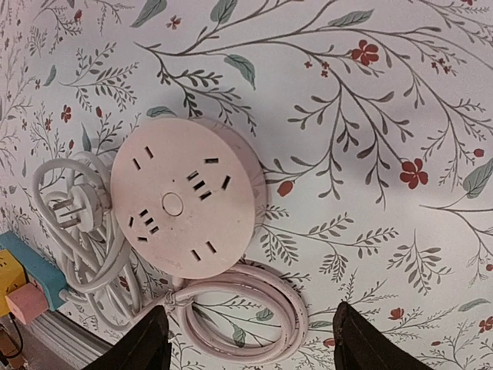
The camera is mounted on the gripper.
In this image, the light blue plug block seen at (48, 277) sits on the gripper's left.
Measured along the approach axis, the fingertips are short of the light blue plug block seen at (48, 277) by 4in.
Right now, the round pink socket hub seen at (189, 189) is 3in from the gripper tips.
